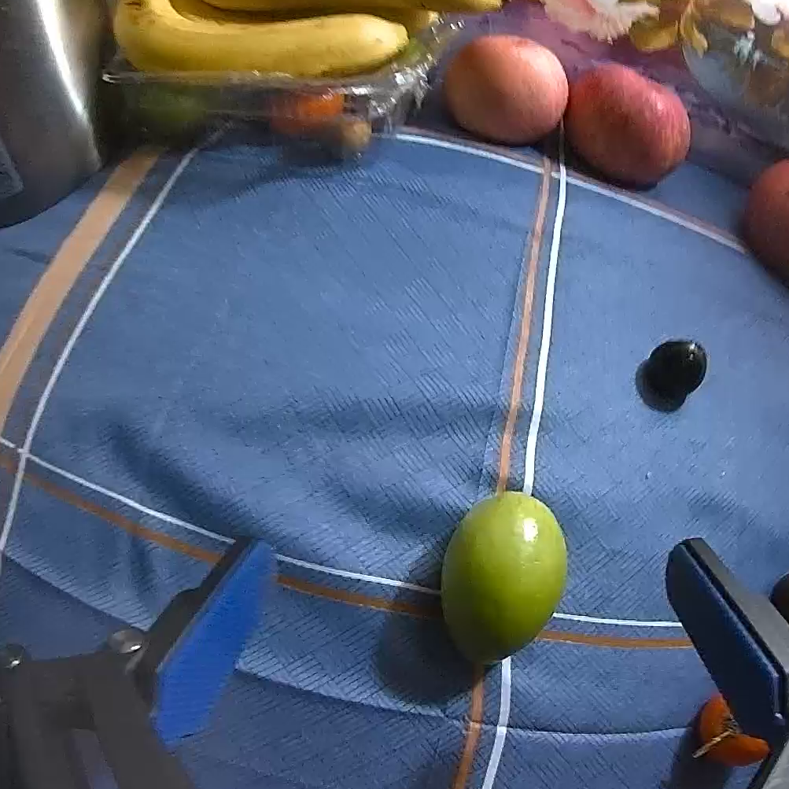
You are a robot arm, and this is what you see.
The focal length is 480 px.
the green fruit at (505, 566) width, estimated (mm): 36
